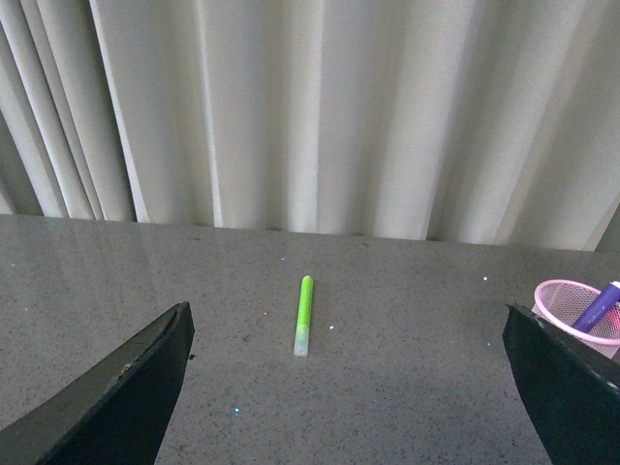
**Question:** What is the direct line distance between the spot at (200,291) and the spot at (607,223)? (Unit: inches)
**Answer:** Approximately 26.8 inches.

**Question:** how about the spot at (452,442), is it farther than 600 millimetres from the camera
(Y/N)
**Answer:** N

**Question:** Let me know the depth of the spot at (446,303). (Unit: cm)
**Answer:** 53.4 centimetres or so.

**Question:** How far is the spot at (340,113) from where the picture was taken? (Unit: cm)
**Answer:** Around 57.0 centimetres.

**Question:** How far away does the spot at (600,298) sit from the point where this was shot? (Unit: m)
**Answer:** Roughly 0.414 metres from the viewpoint.

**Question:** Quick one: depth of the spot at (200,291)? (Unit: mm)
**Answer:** Approximately 535 millimetres.

